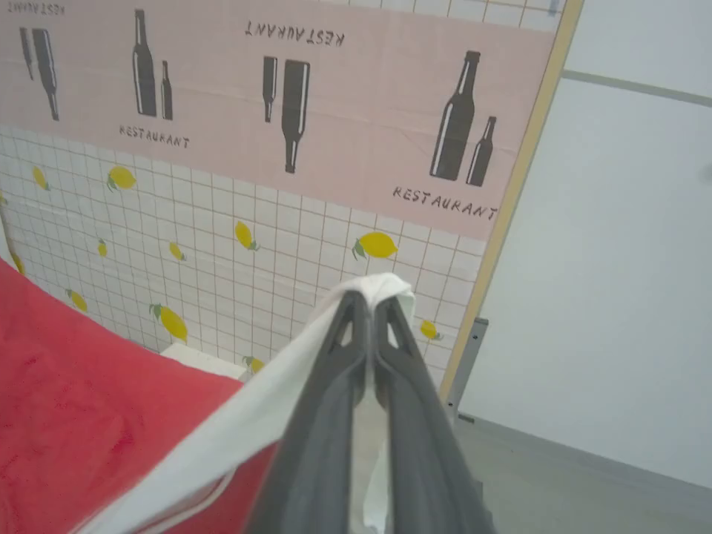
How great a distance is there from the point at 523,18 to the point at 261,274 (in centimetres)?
64.8

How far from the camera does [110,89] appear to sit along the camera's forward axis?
0.741 meters

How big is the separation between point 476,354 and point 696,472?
616mm

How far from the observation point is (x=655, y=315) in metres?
0.747

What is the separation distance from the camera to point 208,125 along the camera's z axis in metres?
0.705

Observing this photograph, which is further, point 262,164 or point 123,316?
point 123,316

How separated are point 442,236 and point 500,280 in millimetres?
256

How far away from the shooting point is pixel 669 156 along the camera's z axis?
63.6 centimetres

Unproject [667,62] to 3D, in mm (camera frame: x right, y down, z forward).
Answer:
(522, -343, 587)

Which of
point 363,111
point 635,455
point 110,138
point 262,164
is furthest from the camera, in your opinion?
point 635,455

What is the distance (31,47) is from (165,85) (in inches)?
14.46

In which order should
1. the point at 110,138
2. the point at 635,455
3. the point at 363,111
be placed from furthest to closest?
the point at 635,455, the point at 110,138, the point at 363,111

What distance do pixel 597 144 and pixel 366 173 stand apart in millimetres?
433

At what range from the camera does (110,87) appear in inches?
29.11

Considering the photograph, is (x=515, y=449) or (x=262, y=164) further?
(x=515, y=449)

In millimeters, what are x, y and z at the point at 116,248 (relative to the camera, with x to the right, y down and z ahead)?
(-607, -46, 922)

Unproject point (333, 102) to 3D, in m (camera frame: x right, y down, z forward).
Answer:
(-0.038, -0.280, 0.619)

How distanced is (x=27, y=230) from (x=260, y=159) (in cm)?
82.4

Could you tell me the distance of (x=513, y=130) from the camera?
55.3 cm

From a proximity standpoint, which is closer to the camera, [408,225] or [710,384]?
[408,225]

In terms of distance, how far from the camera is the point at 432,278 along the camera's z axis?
68.4 cm

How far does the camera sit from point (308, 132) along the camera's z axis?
65.1cm

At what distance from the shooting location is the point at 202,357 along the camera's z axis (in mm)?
950
